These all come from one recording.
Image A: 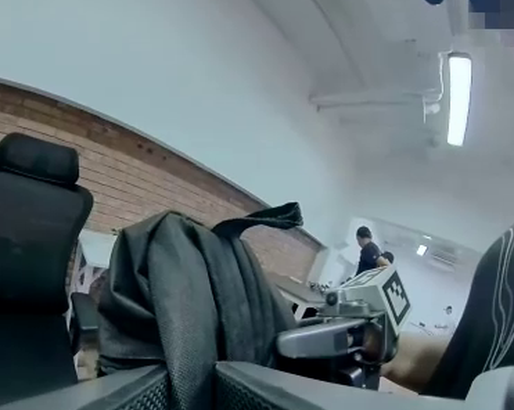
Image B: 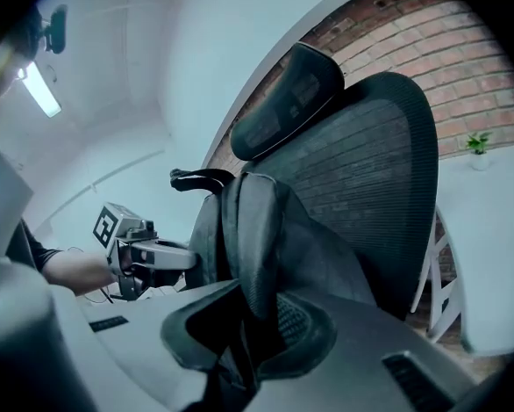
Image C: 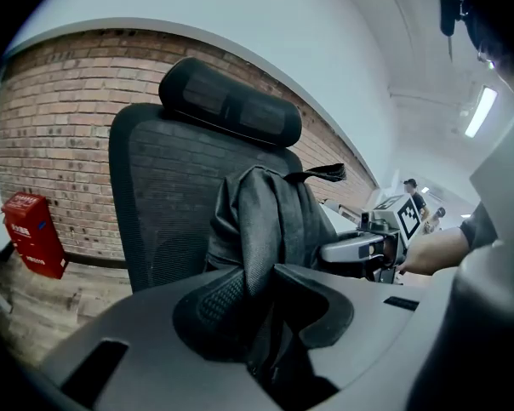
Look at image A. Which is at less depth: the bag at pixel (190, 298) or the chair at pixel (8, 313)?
the bag
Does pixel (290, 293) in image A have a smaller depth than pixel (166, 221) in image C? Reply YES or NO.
NO
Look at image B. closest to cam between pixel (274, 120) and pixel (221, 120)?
pixel (274, 120)
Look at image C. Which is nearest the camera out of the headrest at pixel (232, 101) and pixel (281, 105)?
the headrest at pixel (232, 101)
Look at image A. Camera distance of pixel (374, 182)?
3.5 m
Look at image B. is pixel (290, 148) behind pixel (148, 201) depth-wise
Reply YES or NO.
NO
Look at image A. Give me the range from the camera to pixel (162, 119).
1.2 m
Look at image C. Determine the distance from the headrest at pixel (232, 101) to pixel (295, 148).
0.7 m
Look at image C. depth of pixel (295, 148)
0.9 m
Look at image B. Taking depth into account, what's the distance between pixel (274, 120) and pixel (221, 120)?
0.7 m
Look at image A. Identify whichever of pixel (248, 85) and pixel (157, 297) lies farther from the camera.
pixel (248, 85)
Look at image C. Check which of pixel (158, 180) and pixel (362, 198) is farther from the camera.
pixel (362, 198)
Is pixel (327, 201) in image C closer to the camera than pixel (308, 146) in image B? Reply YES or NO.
NO
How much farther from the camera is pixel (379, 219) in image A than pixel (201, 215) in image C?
3.1 m
